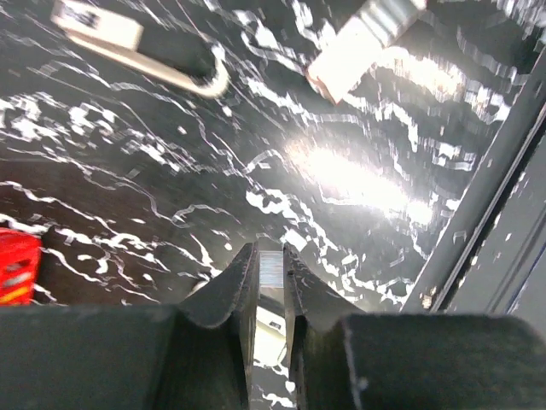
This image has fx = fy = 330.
Straight-line distance, point (331, 58) to the thin silvery strip near (270, 270): 24.5 centimeters.
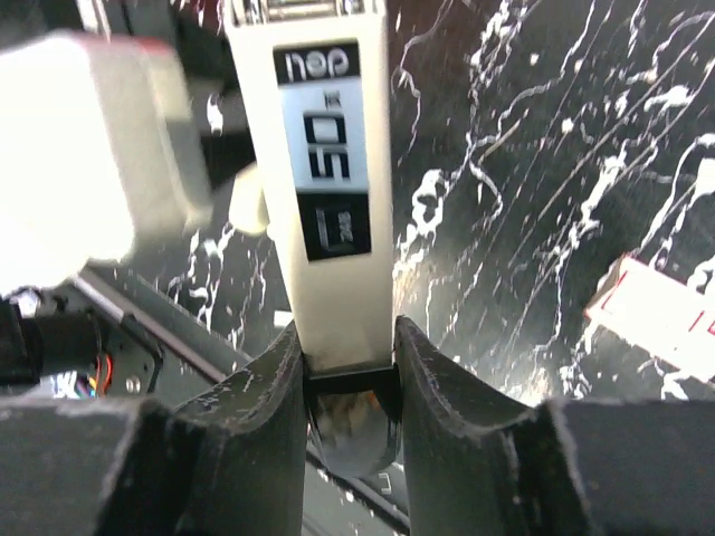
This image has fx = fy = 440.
Straight-line distance, the small flat red-and-white box near (659, 318) to point (248, 229): 26.0 centimeters.
